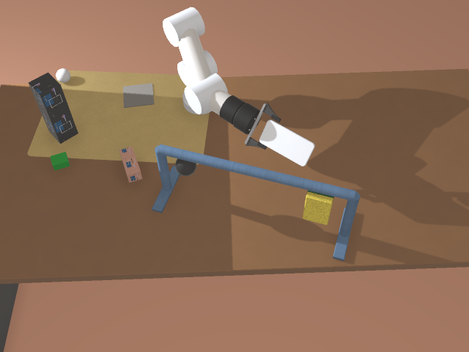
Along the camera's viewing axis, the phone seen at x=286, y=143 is 1.5 m out.
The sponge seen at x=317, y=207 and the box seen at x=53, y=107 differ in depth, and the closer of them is the sponge.
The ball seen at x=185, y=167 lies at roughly 1.4 m from the camera.
